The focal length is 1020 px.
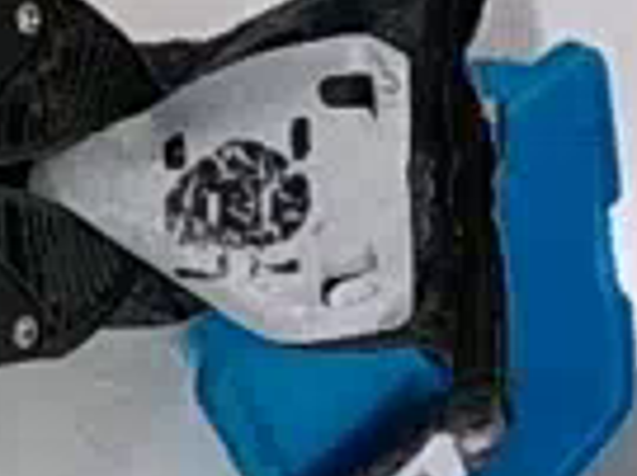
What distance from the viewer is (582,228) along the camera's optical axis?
21.31 inches

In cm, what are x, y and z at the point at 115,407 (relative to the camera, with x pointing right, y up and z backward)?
(-8.3, -7.1, -45.2)

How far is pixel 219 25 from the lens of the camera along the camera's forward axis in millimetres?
407

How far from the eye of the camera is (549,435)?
24.43 inches

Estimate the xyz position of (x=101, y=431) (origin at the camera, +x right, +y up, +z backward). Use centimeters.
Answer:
(-8.9, -8.1, -45.3)

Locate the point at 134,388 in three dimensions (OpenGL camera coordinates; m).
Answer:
(-0.076, -0.063, -0.454)

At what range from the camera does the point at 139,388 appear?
1.493 ft

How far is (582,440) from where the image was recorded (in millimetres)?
623

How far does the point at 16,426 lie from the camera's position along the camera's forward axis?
16.67 inches

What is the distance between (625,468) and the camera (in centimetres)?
306.6

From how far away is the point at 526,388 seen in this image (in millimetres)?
618

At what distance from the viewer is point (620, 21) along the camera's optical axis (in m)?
0.582
